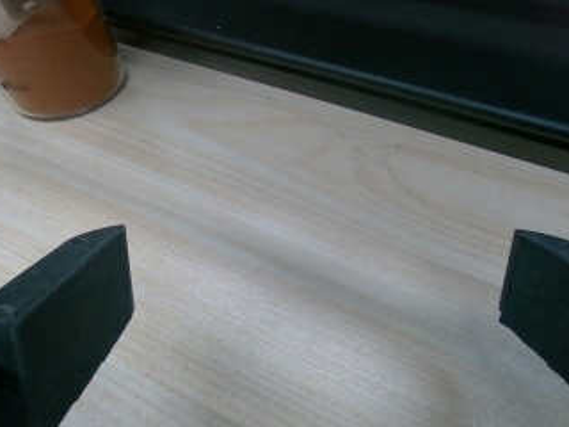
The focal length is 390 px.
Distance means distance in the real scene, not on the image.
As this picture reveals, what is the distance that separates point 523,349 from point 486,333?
1.3cm

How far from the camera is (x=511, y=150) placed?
20.9 cm

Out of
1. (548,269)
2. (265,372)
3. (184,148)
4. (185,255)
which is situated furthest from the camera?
(184,148)

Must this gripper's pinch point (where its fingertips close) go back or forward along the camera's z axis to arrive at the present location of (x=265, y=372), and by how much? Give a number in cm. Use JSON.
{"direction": "forward", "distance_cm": 2.6}

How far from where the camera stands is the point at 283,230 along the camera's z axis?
0.587ft

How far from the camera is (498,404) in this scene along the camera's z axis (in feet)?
0.429

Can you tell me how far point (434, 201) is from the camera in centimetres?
18.8

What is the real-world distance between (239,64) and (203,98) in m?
0.043

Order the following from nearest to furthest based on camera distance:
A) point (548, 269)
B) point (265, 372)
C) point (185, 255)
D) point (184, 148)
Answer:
point (548, 269) → point (265, 372) → point (185, 255) → point (184, 148)

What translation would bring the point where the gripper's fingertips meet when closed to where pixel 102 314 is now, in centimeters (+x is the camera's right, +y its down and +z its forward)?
(-4.3, 1.3, -3.8)

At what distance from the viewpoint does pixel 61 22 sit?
0.666 feet

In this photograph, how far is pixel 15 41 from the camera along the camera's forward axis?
199mm

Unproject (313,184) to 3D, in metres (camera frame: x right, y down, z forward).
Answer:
(0.015, -0.015, 0.197)

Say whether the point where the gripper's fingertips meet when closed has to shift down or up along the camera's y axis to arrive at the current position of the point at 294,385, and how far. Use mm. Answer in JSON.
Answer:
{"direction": "down", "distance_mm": 54}

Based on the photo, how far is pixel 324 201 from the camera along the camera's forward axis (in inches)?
7.45

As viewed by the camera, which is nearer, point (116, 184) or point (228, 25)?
point (116, 184)

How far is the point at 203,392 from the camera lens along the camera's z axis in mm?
135

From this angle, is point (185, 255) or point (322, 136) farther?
point (322, 136)

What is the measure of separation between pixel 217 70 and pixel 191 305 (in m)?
0.174

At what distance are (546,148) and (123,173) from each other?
22.8 centimetres

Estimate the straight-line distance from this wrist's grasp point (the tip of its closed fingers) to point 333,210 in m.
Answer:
0.075

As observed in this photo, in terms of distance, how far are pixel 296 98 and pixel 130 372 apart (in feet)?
0.582

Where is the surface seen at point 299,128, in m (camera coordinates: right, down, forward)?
(0.009, -0.049, 0.224)

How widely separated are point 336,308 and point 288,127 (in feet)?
0.377

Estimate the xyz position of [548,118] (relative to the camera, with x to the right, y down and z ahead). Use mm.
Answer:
(131, -47, 192)

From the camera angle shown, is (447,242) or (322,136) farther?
(322,136)

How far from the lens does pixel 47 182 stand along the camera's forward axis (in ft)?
0.660
